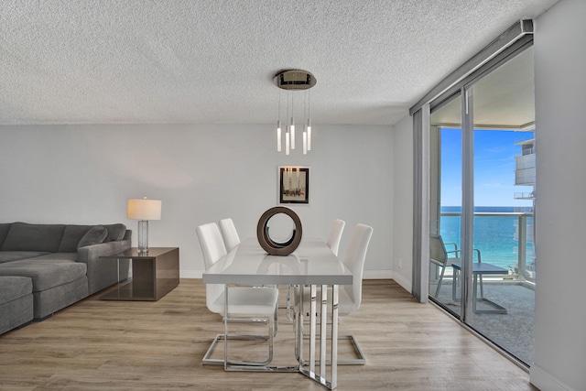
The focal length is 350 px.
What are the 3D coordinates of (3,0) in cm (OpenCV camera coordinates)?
(-167, -112, 201)

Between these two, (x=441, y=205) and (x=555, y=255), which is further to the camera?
(x=441, y=205)

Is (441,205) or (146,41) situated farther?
(441,205)

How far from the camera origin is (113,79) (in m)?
3.33

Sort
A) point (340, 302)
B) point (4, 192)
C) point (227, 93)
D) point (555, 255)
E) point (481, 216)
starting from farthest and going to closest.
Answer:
point (4, 192), point (227, 93), point (481, 216), point (340, 302), point (555, 255)

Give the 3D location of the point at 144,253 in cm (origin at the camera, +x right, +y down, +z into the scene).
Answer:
(-182, 71, 429)

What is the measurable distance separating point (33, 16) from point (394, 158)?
4.43 meters

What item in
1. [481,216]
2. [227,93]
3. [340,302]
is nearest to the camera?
[340,302]

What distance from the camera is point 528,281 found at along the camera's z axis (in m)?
2.45

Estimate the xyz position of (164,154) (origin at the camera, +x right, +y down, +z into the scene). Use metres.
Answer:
(-1.94, -0.62, 5.29)

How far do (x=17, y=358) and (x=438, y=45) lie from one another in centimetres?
384

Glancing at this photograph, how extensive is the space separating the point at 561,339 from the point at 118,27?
3.31m

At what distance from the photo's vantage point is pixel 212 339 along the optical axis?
2.93 m

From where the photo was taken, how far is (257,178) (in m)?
5.27

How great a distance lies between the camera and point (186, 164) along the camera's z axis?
5.29 meters

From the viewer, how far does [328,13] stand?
2.14 m

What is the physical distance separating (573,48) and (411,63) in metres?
1.20

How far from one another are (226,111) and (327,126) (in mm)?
1573

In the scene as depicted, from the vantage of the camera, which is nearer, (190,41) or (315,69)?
(190,41)

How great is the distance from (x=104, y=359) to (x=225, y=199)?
9.80 feet

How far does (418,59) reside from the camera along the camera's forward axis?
2873 mm

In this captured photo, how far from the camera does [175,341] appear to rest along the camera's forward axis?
2883 millimetres

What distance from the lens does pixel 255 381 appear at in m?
2.24
